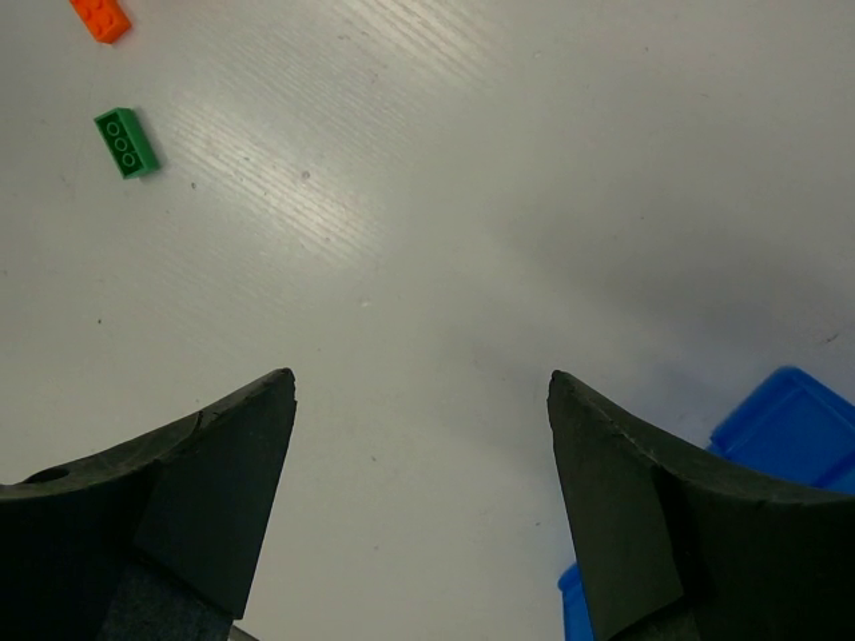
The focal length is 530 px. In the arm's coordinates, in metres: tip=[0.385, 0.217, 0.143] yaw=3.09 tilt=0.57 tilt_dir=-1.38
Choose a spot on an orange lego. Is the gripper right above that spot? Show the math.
Orange lego: at (114, 26)
Spot straight below the gripper: (468, 275)
Error right in the picture ≈ -0.170 m
Error up in the picture ≈ 0.118 m
Picture right, in the arm's axes = (cos(yaw), sin(yaw)) = (cos(3.09), sin(3.09)) = (-0.999, 0.052)
Picture up, in the arm's axes = (-sin(yaw), cos(yaw)) = (-0.052, -0.999)
Move = error right × picture right + error up × picture up = -0.170 × (-0.999, 0.052) + 0.118 × (-0.052, -0.999) = (0.164, -0.127) m
New position = tip + move = (0.385, 0.217) + (0.164, -0.127) = (0.549, 0.090) m
Length of the move = √(0.164² + (-0.127)²) = 0.207 m
Lined up (within 0.02 m)? 0.207 ≥ 0.02, so no
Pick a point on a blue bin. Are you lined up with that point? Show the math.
Blue bin: at (791, 433)
Spot straight below the gripper: (468, 275)
Error right in the picture ≈ 0.150 m
Error up in the picture ≈ -0.057 m
Picture right, in the arm's axes = (cos(yaw), sin(yaw)) = (cos(3.09), sin(3.09)) = (-0.999, 0.052)
Picture up, in the arm's axes = (-sin(yaw), cos(yaw)) = (-0.052, -0.999)
Move = error right × picture right + error up × picture up = 0.150 × (-0.999, 0.052) + (-0.057) × (-0.052, -0.999) = (-0.147, 0.065) m
New position = tip + move = (0.385, 0.217) + (-0.147, 0.065) = (0.238, 0.282) m
Length of the move = √((-0.147)² + 0.065²) = 0.161 m
Lined up (within 0.02 m)? 0.161 ≥ 0.02, so no
